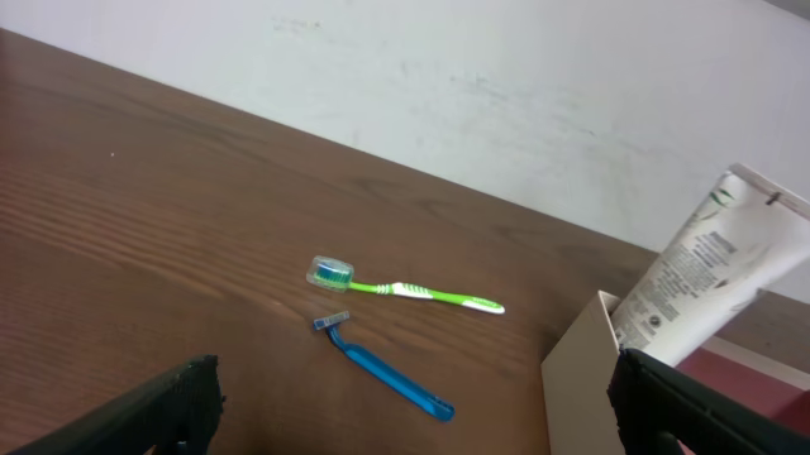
Question: Left or right: where is the tube at (x=706, y=274) relative to the jaws?
Answer: right

Question: How far does the hand need to go straight ahead to be even with the tube at (x=706, y=274)?
Answer: 13.3 cm

